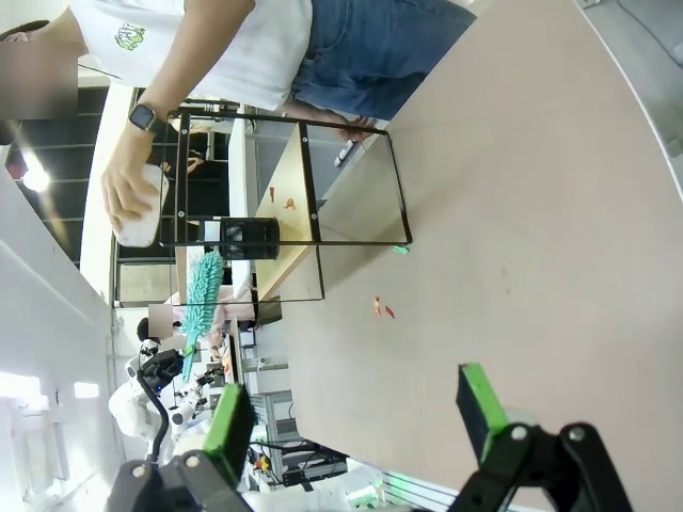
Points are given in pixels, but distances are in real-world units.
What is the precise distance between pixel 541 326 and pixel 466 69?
1.096 ft

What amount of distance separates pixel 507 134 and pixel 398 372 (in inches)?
16.25

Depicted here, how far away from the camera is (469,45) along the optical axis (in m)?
0.431

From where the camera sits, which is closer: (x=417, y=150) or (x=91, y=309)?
(x=417, y=150)

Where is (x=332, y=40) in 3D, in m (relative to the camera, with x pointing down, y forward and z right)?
(-0.433, 0.653, -0.019)

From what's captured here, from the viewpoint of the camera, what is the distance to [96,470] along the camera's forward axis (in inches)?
128.47

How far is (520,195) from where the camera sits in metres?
0.381

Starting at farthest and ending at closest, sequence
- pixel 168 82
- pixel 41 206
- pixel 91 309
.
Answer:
pixel 41 206 → pixel 91 309 → pixel 168 82

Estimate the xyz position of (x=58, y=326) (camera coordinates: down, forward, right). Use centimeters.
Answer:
(64.2, 311.6, -289.8)

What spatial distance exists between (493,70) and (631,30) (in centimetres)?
93.1

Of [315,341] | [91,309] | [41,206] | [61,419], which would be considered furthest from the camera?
[41,206]

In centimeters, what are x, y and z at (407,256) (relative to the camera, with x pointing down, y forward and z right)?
(-1.2, 59.3, 10.1)

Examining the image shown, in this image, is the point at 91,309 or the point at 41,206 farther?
the point at 41,206

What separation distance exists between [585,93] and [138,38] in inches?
28.44

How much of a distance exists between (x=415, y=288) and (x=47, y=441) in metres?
3.500

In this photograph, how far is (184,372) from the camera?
955 mm

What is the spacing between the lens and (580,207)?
0.311 m

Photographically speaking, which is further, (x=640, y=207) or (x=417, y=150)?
(x=417, y=150)

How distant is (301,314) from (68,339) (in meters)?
3.707

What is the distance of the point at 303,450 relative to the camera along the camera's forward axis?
7.845ft

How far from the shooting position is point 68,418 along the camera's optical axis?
2.927 metres

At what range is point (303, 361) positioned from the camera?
3.608ft

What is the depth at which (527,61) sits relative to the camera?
0.348 meters
